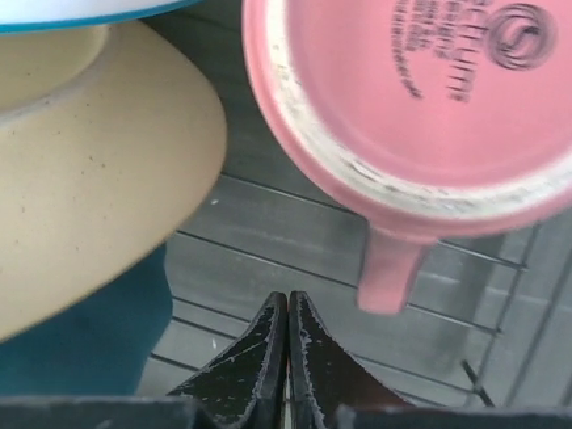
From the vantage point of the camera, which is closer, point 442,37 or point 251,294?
point 442,37

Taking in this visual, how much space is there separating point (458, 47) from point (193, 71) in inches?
4.29

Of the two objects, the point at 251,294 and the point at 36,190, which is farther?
the point at 251,294

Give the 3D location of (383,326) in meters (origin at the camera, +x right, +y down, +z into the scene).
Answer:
(0.047, 0.054, 0.246)

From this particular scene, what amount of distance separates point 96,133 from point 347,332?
0.163 metres

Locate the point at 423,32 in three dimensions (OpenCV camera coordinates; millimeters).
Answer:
(26, -34, 97)

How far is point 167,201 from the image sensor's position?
0.136m

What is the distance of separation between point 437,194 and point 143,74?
9.7 centimetres

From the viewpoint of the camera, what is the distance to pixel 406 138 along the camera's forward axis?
3.95 inches

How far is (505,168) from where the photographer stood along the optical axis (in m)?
0.098

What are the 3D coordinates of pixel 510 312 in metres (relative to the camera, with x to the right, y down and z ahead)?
(0.107, 0.047, 0.238)

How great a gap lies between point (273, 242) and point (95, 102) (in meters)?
0.130

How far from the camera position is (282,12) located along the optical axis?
0.323 feet

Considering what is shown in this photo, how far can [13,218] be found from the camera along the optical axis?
0.109m

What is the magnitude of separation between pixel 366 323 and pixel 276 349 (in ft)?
0.513

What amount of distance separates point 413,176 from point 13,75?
3.82 inches

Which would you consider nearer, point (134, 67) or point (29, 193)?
point (29, 193)

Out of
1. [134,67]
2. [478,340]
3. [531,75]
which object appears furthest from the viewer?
[478,340]

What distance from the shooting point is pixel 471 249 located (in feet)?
0.776

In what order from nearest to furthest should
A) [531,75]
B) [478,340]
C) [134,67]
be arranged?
[531,75] < [134,67] < [478,340]

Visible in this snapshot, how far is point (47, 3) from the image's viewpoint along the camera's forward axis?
0.093 meters

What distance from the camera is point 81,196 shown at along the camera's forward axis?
0.390 ft

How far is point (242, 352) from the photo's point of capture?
9.8 cm
